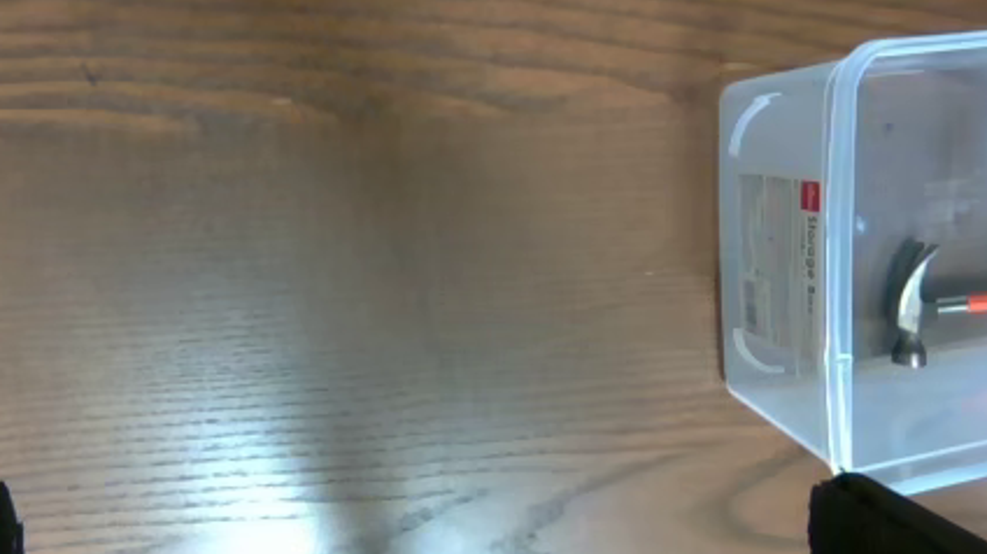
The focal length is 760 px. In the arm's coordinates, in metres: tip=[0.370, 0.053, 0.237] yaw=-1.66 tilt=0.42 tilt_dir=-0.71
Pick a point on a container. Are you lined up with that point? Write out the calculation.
Container: at (985, 143)
Spot straight below the gripper: (303, 257)
Error right in the picture ≈ 0.374 m
Error up in the picture ≈ 0.055 m
Picture right, in the arm's axes = (cos(yaw), sin(yaw)) = (cos(-1.66), sin(-1.66)) = (-0.089, -0.996)
Picture up, in the arm's axes = (-sin(yaw), cos(yaw)) = (0.996, -0.089)
Move = error right × picture right + error up × picture up = 0.374 × (-0.089, -0.996) + 0.055 × (0.996, -0.089) = (0.021, -0.377) m
Goal = tip + move = (0.370, 0.053) + (0.021, -0.377) = (0.391, -0.324) m
Length of the move = √(0.021² + (-0.377)²) = 0.378 m
Lined up (within 0.02 m)? 0.378 ≥ 0.02, so no
